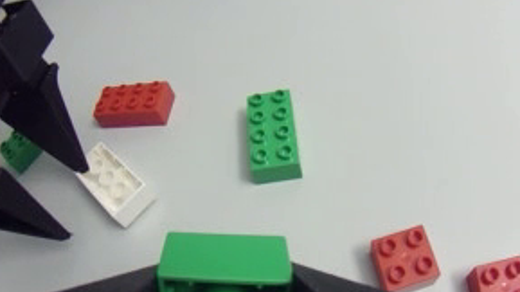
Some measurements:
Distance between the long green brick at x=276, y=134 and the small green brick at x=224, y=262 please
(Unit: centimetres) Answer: My estimate is 17.7 cm.
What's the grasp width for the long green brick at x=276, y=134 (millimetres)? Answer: Close to 33 mm.
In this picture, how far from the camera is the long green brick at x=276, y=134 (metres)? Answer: 0.266 m.
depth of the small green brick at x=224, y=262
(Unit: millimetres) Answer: I'd say 97 mm.
